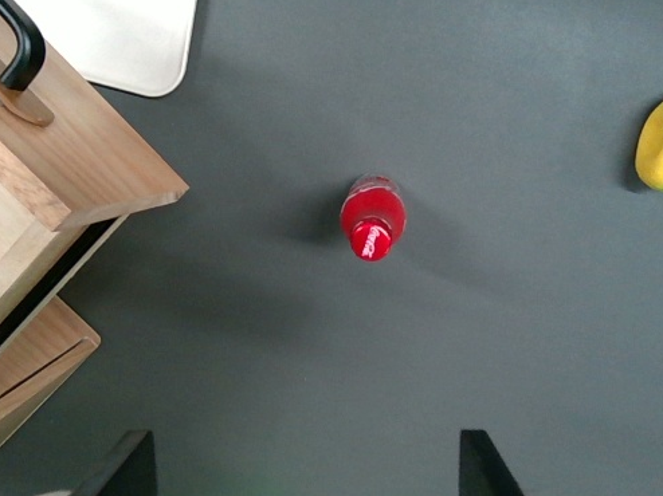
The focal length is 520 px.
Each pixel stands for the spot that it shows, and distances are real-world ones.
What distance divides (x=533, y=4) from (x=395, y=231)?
0.261 meters

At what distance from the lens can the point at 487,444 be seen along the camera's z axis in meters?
0.123

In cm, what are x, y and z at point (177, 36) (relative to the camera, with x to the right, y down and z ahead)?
(-14.8, -20.3, 50.1)

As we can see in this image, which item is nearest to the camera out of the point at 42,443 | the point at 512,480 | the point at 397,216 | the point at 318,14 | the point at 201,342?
the point at 512,480

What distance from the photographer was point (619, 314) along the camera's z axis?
1.737 feet

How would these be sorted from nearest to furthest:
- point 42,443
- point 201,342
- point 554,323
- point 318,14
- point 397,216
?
point 397,216, point 318,14, point 554,323, point 201,342, point 42,443

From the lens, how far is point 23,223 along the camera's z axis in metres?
0.328

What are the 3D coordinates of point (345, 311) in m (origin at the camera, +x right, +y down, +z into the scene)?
(0.015, 0.069, 0.556)

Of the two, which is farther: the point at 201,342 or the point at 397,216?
the point at 201,342

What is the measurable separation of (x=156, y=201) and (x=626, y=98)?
1.401 ft

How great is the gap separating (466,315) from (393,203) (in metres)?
0.201

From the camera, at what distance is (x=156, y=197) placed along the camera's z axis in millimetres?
322

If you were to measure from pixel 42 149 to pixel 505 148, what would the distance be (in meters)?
0.400

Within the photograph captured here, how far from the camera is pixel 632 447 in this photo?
1.856ft

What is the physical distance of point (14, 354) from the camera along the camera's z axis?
1.583ft

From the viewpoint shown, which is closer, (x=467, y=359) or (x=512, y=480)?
(x=512, y=480)

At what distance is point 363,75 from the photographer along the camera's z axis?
1.625ft

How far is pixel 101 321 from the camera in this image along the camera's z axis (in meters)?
0.586

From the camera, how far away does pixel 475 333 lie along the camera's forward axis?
0.549 m

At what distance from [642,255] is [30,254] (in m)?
0.527

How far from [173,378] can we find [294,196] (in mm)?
260

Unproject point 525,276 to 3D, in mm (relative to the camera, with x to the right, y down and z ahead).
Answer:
(199, 30, 529)
